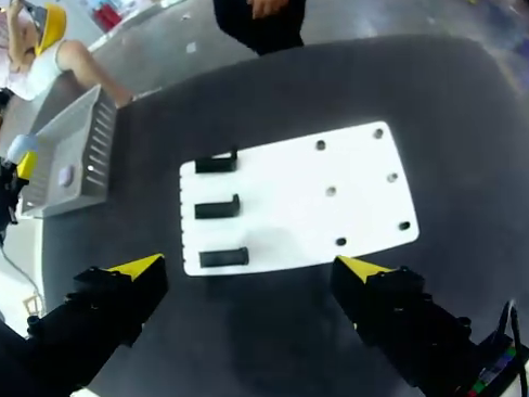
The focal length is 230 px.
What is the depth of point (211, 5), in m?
1.789
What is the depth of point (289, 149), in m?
0.292
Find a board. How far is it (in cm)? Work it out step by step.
Location: (294, 197)
Edge pixels: (280, 141), (305, 266)
Size in the image = √((305 − 280)² + (266 − 141)²) = 127 px
Actual size ≈ 15.8 cm
Distance = focal length × actual size / size in the image = 230 × 15.8 / 127 = 28.6 cm
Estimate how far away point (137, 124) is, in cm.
38.9
